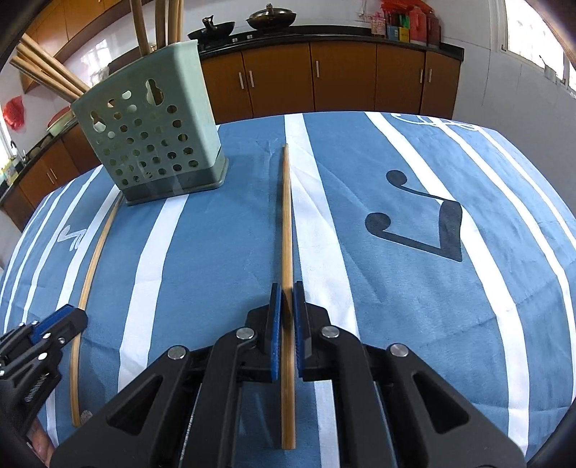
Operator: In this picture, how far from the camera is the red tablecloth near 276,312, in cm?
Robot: I can't tell, because I don't see any red tablecloth.
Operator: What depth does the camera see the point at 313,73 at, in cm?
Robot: 104 cm
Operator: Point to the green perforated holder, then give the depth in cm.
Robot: 154,136, 16 cm
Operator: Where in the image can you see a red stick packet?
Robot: I don't see a red stick packet.
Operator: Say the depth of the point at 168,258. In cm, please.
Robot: 16 cm
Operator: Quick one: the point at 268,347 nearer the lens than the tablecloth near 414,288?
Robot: yes
